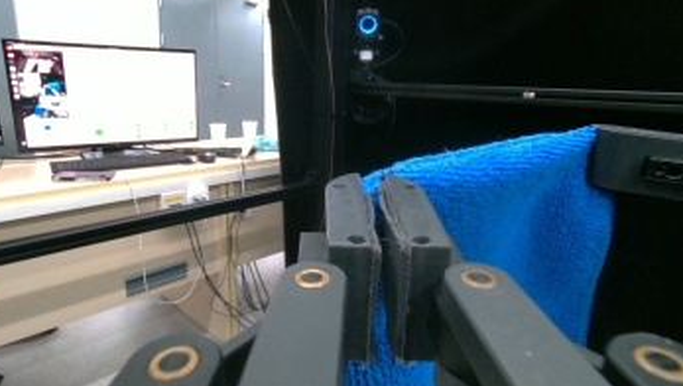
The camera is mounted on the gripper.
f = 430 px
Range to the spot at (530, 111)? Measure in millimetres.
1102
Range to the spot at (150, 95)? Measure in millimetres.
1580
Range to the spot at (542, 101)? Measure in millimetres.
1032
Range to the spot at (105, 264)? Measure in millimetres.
1279
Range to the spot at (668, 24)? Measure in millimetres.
887
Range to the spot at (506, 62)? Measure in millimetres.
1116
